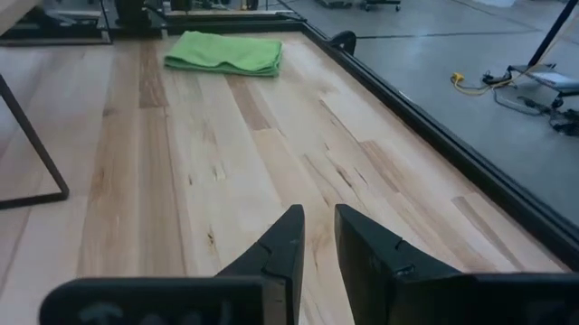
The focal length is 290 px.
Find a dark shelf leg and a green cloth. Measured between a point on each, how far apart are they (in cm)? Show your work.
Dark shelf leg: at (11, 203), depth ≈ 26.3 cm
Green cloth: at (205, 52), depth ≈ 52.5 cm
Gap in the image plane ≈ 25.6 cm
Depth gap = 52.5 - 26.3 = 26.2 cm
Straight-line distance = √(gap in the image plane² + depth gap²) = √(25.6² + 26.2²) = 36.6 cm
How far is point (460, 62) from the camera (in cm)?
304.9
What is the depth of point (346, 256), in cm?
8.8
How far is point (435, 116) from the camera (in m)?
2.224
